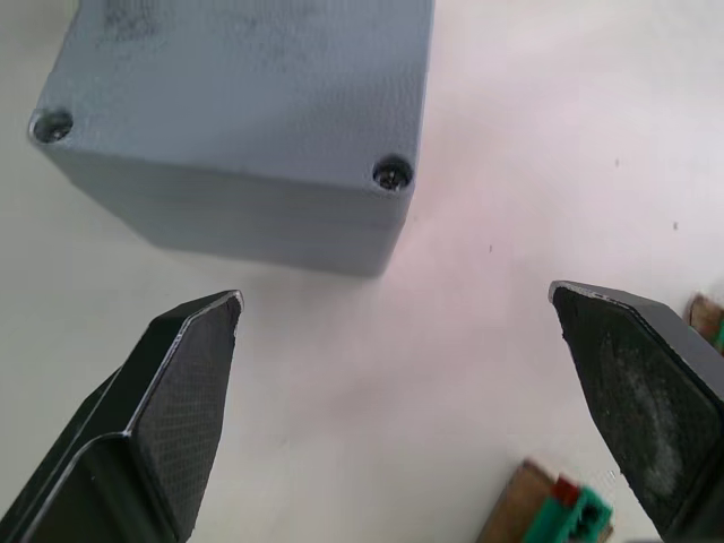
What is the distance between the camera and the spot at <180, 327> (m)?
0.071 m.
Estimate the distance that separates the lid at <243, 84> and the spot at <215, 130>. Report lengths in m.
0.012 m.
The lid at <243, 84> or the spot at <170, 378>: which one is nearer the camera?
The spot at <170, 378>.
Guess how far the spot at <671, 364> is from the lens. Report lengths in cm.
6.4 cm.
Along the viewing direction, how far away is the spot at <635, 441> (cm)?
7.3 cm.
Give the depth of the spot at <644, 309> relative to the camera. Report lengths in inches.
2.9 in.
